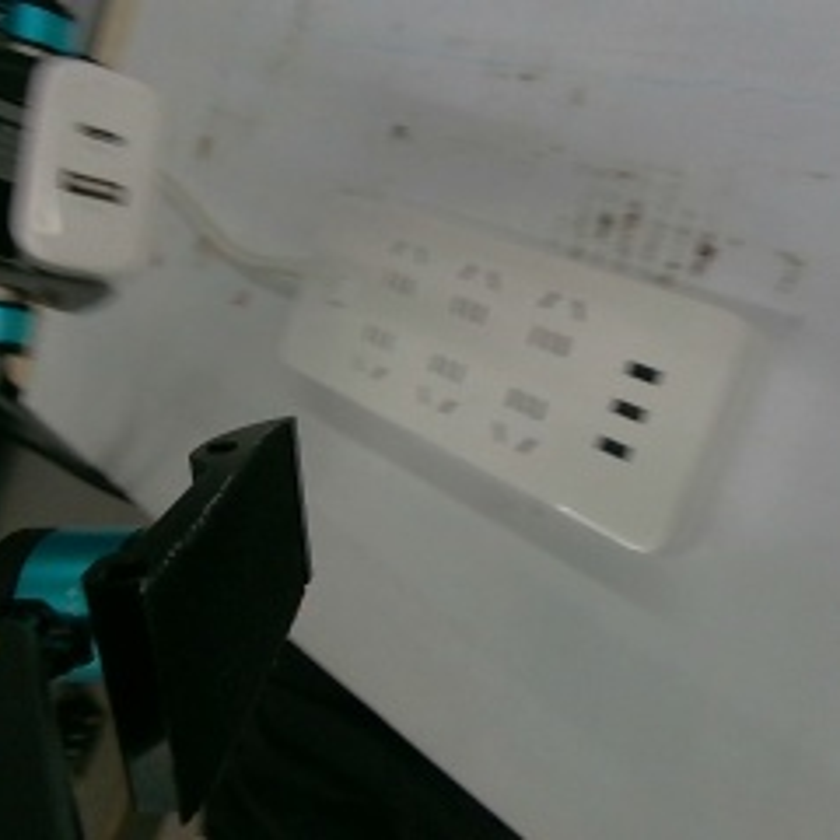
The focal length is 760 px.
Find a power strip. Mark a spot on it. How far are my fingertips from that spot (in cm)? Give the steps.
Where the fingertips would meet: pixel (566, 463), depth ≈ 11.2 cm
Power strip: pixel (551, 365), depth ≈ 28.5 cm
Ahead = object depth − fingertip depth = 28.5 − 11.2 = 17.3 cm
Right of the fingertips ≈ 0.8 cm
Down from the fingertips ≈ -2.6 cm
Total distance = √(ahead² + right² + down²) = √(17.3² + 0.8² + (-2.6)²) = 17.5 cm
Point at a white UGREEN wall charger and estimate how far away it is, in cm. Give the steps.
Position in the image: (89, 155)
Edges: (76, 270), (101, 68)
Span in pixels = √((101 − 76)² + (270 − 68)²) = 204 px
Actual span ≈ 5.3 cm
Distance = focal length × actual span / span in pixels = 760 × 5.3 / 204 = 19.7 cm
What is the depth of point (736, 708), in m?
0.262
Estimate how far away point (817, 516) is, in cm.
25.5
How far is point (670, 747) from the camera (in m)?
0.273
